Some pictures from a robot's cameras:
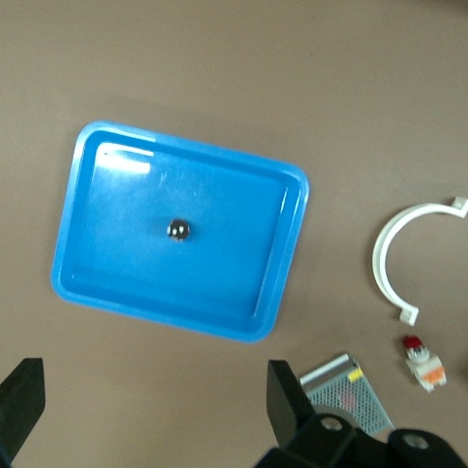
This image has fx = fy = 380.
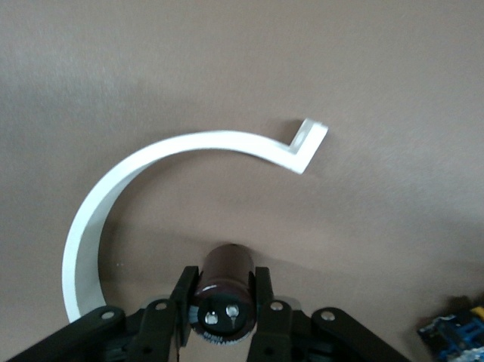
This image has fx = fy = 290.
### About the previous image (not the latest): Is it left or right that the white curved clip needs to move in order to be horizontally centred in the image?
left

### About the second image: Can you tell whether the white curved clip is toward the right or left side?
left

